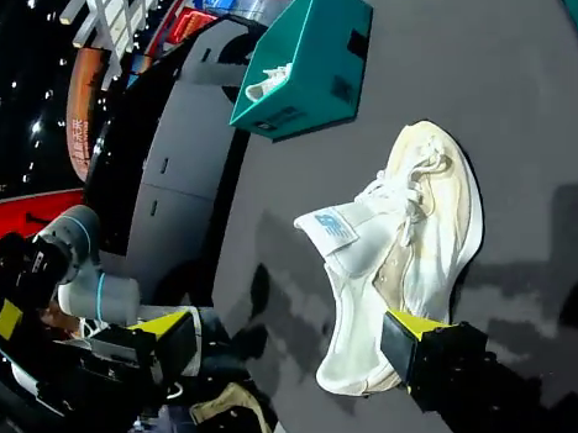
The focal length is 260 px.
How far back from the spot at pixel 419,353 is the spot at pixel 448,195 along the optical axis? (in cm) Roughly 13.4 centimeters.
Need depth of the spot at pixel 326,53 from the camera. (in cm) Roughly 38.5 centimeters.
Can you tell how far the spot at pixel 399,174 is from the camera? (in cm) Roughly 22.4 centimeters.
